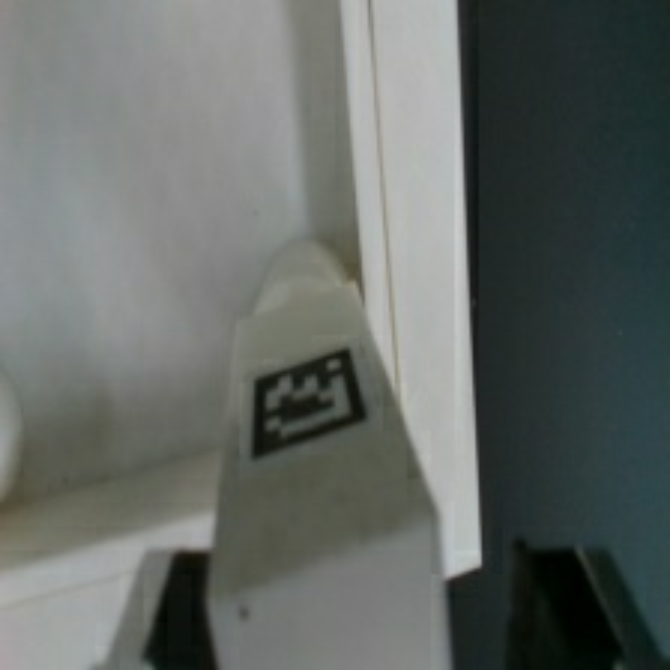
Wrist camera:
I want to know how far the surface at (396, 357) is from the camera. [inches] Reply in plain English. The camera sees the surface at (396, 357) at a depth of 5.2 inches.
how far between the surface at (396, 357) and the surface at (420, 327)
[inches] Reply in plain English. The distance separating the surface at (396, 357) and the surface at (420, 327) is roughly 0.3 inches.
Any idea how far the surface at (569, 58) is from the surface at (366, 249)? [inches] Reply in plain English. The straight-line distance between the surface at (569, 58) and the surface at (366, 249) is 2.9 inches.
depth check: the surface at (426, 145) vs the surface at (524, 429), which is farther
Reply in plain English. Of the surface at (426, 145) and the surface at (524, 429), the one farther from the camera is the surface at (524, 429).
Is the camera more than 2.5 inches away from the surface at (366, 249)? yes
